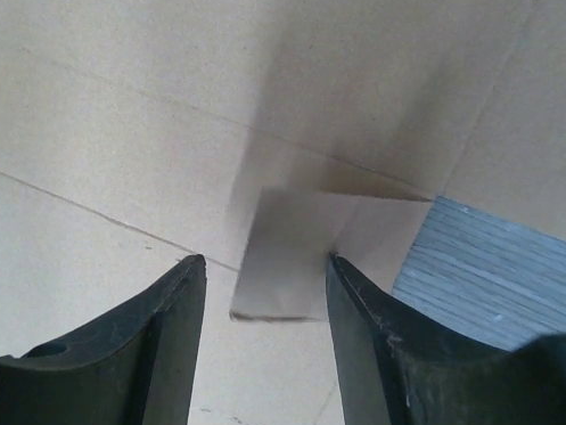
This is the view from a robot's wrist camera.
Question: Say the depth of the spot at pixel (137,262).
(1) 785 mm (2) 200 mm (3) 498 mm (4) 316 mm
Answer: (2) 200 mm

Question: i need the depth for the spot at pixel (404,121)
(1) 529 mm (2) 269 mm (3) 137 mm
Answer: (3) 137 mm

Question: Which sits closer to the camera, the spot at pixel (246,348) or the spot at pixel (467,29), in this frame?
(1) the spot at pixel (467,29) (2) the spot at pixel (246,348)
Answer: (1) the spot at pixel (467,29)

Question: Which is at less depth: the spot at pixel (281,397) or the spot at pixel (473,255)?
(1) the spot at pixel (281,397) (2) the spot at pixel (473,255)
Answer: (2) the spot at pixel (473,255)

